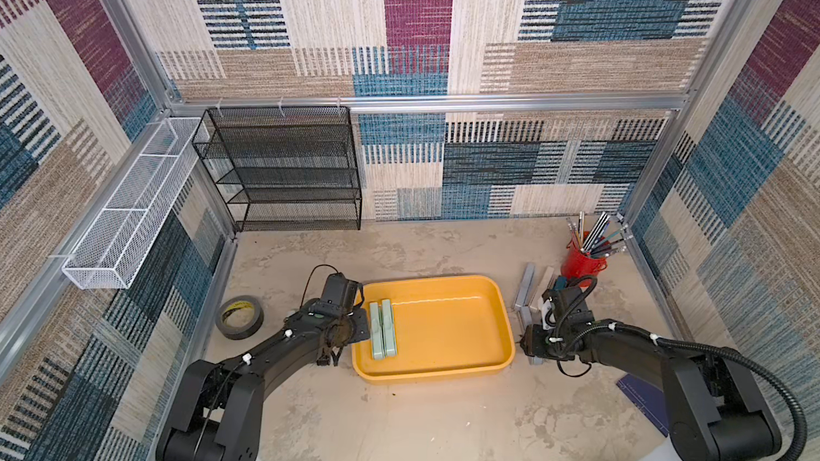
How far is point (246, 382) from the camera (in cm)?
47.2
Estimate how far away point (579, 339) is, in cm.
70.2
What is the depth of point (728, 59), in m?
0.868
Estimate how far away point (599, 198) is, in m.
1.221
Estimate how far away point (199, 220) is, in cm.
111.5
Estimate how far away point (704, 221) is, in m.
0.952
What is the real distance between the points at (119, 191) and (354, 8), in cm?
55.9
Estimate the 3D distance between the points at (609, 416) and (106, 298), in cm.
101.7
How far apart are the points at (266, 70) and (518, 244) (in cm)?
77.8
